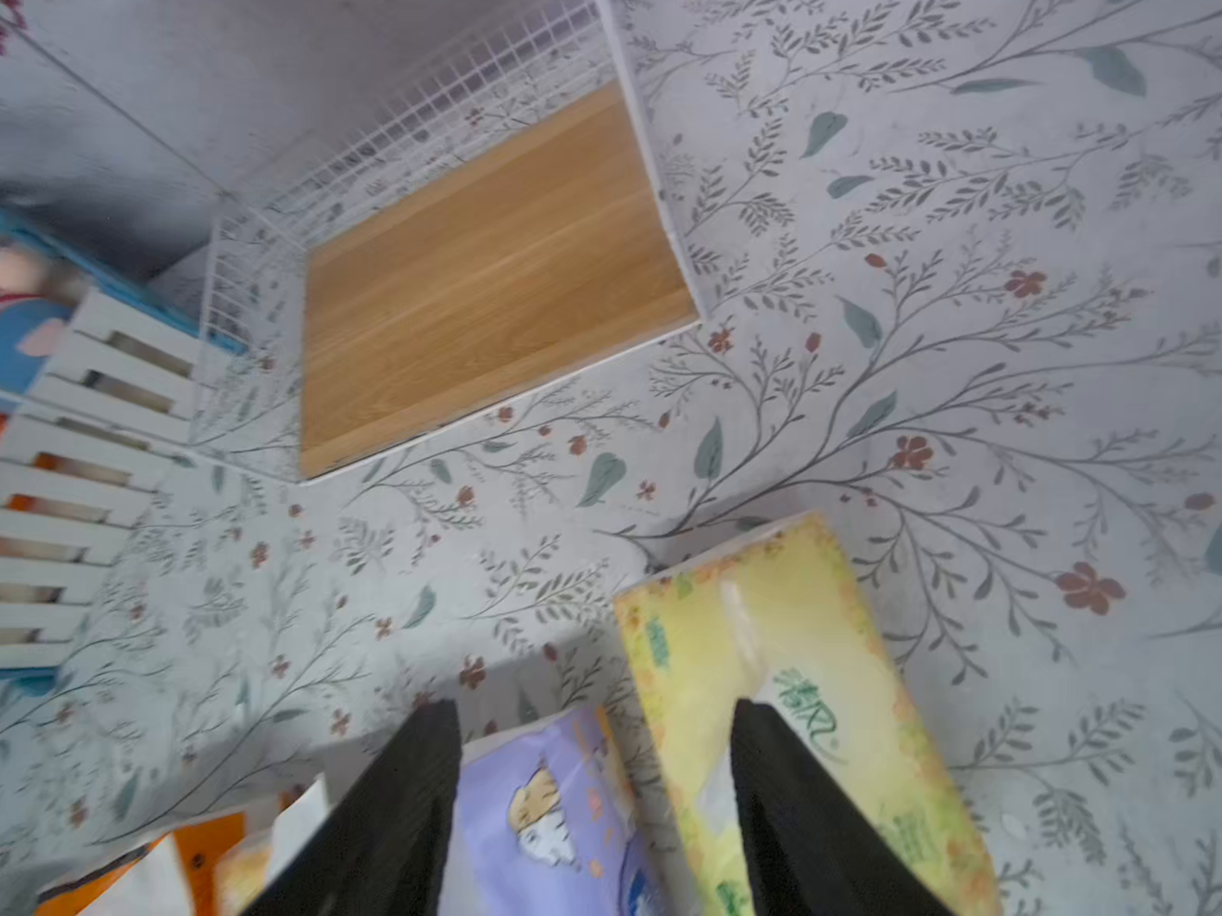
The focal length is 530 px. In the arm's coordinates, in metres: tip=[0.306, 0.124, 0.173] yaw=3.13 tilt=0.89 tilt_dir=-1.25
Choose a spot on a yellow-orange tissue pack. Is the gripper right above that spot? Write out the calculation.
Yellow-orange tissue pack: at (752, 624)
Where the gripper would land: (710, 694)
Error right in the image: about 0.017 m
Error up in the image: about 0.022 m
Image right, in the arm's axes = (cos(yaw), sin(yaw)) = (cos(3.13), sin(3.13)) = (-1.000, 0.012)
Image up, in the arm's axes = (-sin(yaw), cos(yaw)) = (-0.012, -1.000)
Move = error right * image right + error up * image up = 0.017 * (-1.000, 0.012) + 0.022 * (-0.012, -1.000) = (-0.017, -0.022) m
Target = tip + move = (0.306, 0.124) + (-0.017, -0.022) = (0.289, 0.102) m
Length of the move = sqrt((-0.017)^2 + (-0.022)^2) = 0.028 m
Lined up (within 0.02 m)? 0.028 >= 0.02, so no
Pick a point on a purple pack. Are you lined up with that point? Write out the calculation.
Purple pack: at (549, 832)
Where the gripper would land: (710, 694)
Error right in the image: about -0.065 m
Error up in the image: about -0.048 m
Image right, in the arm's axes = (cos(yaw), sin(yaw)) = (cos(3.13), sin(3.13)) = (-1.000, 0.012)
Image up, in the arm's axes = (-sin(yaw), cos(yaw)) = (-0.012, -1.000)
Move = error right * image right + error up * image up = -0.065 * (-1.000, 0.012) + (-0.048) * (-0.012, -1.000) = (0.066, 0.047) m
Target = tip + move = (0.306, 0.124) + (0.066, 0.047) = (0.372, 0.171) m
Length of the move = sqrt(0.066^2 + 0.047^2) = 0.081 m
Lined up (within 0.02 m)? 0.081 >= 0.02, so no
